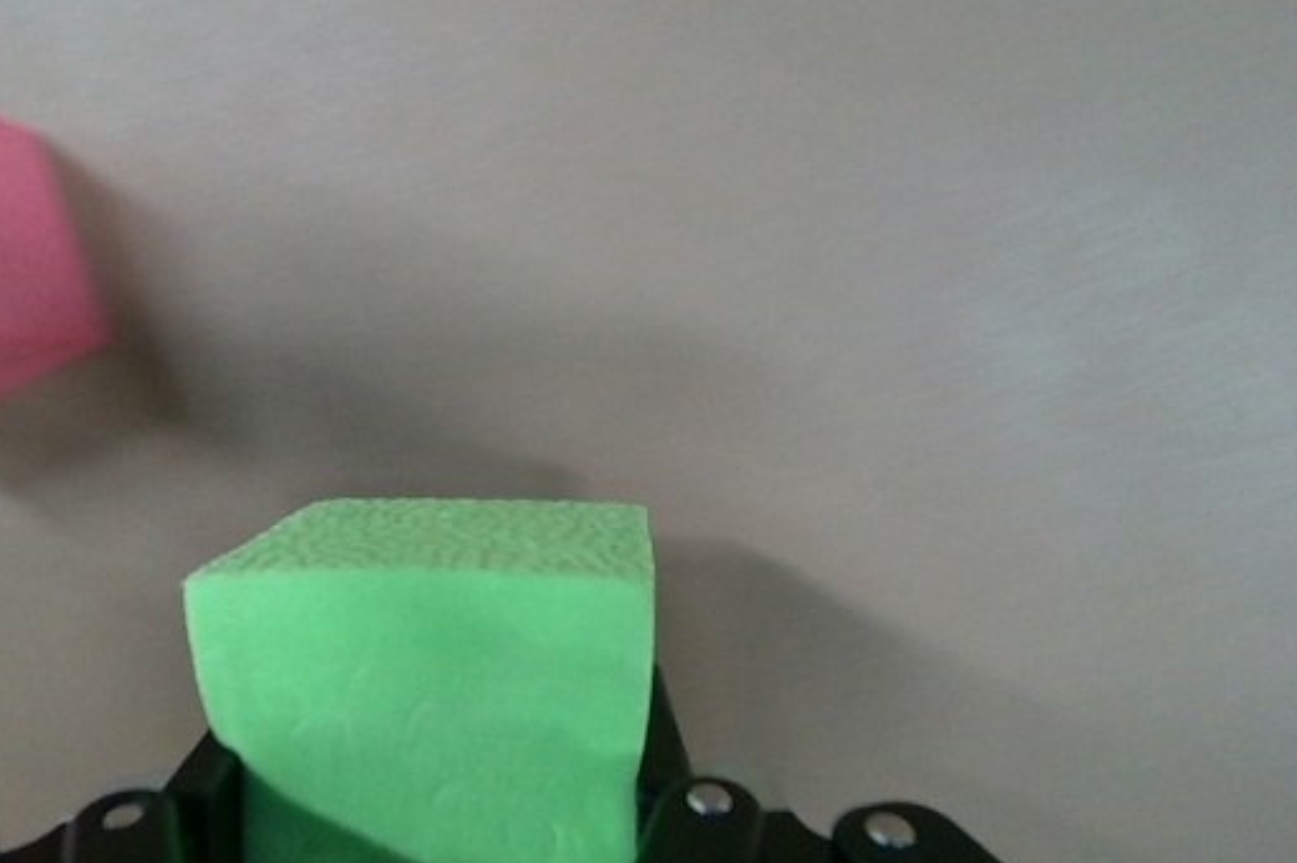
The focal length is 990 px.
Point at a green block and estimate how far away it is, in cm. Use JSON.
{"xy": [425, 673], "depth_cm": 12.4}
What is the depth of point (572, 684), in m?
0.122
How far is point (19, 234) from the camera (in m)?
0.226
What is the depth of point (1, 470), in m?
0.249
